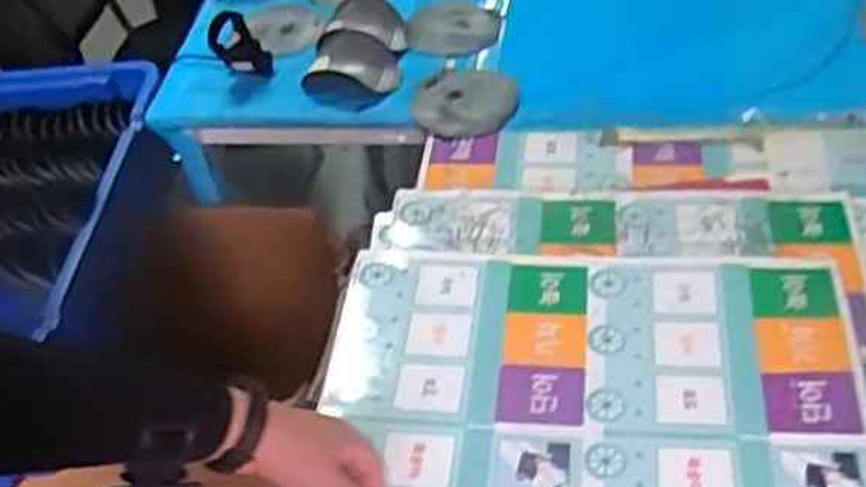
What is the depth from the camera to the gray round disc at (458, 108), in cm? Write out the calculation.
Opposite edges: (411, 103), (518, 103)
Real span across the line of sight ≈ 14.5 cm
Span in pixels = 518 − 411 = 107 px
Focal length ≈ 890 px
Distance = focal length × real span / span in pixels = 890 × 14.5 / 107 = 120.6 cm
